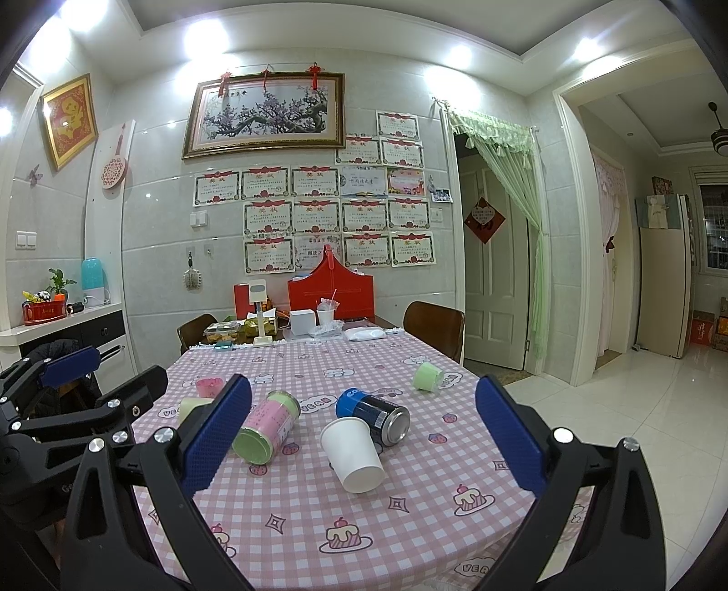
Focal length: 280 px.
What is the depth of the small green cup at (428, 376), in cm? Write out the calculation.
Physical size ≈ 6.0 cm
Endpoints: (421, 390), (435, 365)
Apparent size = √((435 - 421)² + (390 - 365)²) = 29 px
Distance from the camera = focal length × physical size / apparent size = 280 × 6.0 / 29 = 57.9 cm
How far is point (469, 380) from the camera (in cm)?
60.2
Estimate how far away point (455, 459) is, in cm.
34.1
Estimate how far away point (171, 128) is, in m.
1.218
